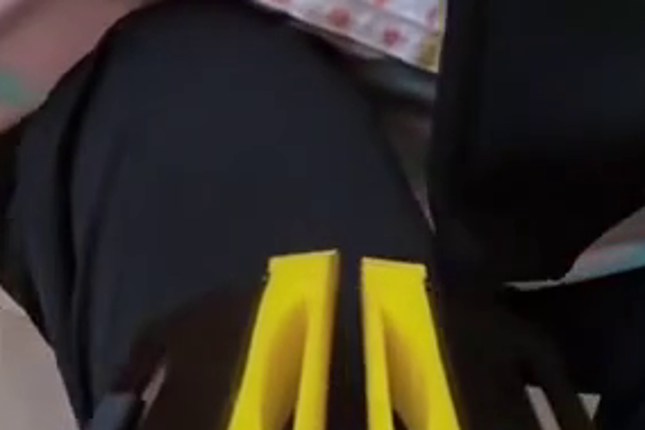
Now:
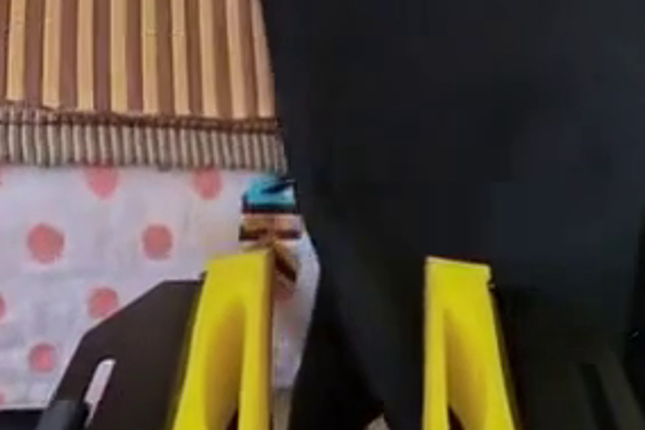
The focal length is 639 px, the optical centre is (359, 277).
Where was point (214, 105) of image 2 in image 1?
out of view
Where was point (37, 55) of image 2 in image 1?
out of view
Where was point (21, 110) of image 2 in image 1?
out of view
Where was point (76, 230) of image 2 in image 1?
out of view
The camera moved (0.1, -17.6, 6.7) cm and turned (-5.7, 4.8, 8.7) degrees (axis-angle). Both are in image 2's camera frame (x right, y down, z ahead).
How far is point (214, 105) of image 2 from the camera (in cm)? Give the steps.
Same point in image 1: out of view, so can't triangulate
Estimated depth: about 16.9 cm
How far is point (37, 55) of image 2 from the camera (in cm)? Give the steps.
Same point in image 1: out of view, so can't triangulate
Estimated depth: about 14.2 cm
